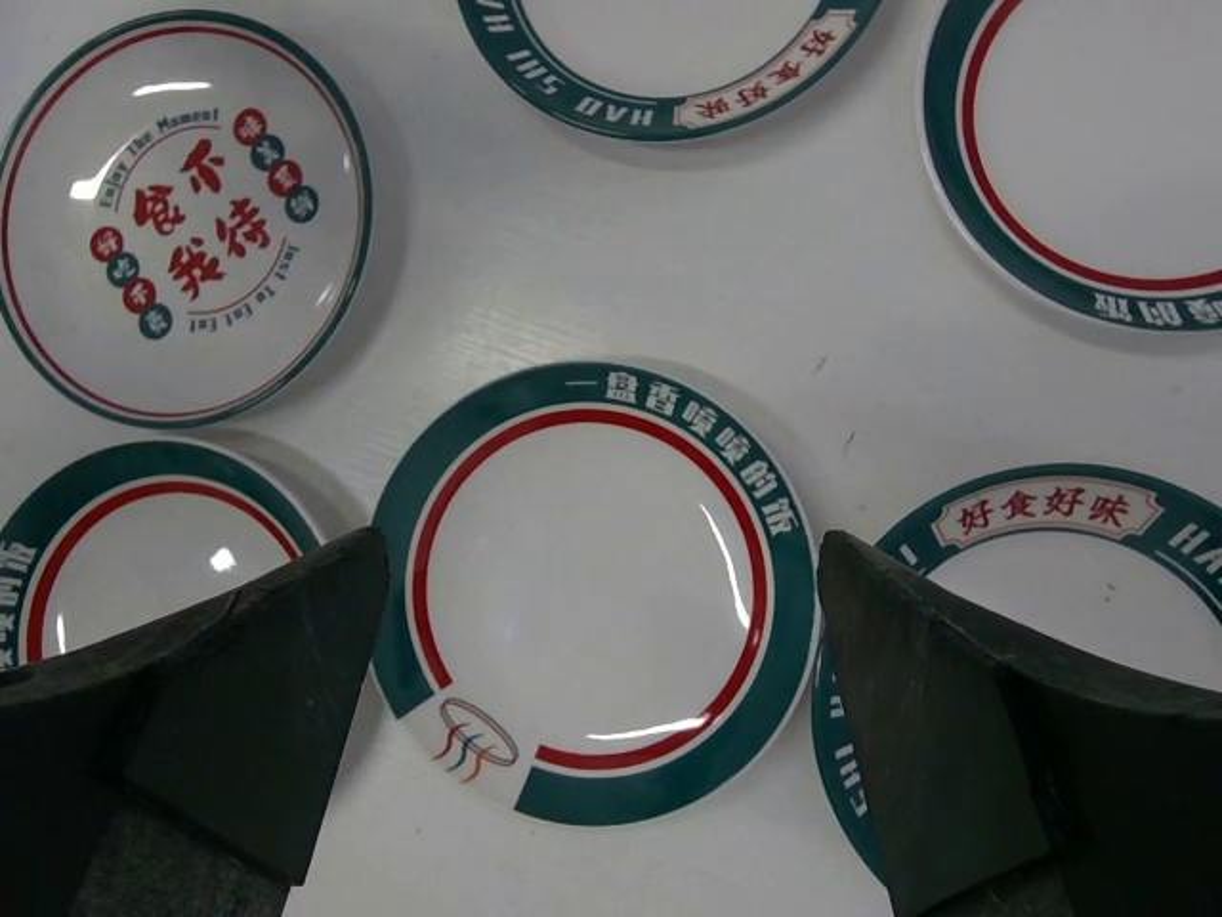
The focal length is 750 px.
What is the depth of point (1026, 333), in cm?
31.6
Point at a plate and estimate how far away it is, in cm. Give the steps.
Position in the image: (596, 644)
Edges: (595, 363), (595, 826)
Span in pixels = 826 - 363 = 463 px
Actual span ≈ 19.6 cm
Distance from the camera = focal length × actual span / span in pixels = 750 × 19.6 / 463 = 31.7 cm
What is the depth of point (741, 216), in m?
0.33
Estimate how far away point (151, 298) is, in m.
0.37
